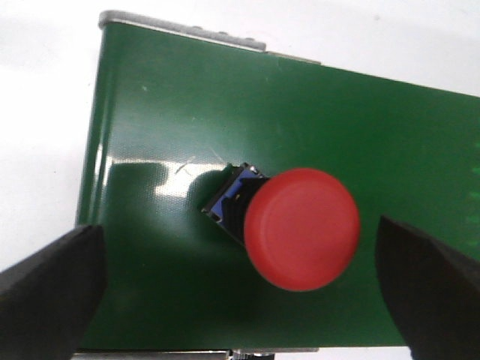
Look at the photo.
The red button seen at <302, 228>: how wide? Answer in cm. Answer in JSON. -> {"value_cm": 3.8}
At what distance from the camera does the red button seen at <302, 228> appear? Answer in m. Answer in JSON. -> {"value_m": 0.113}
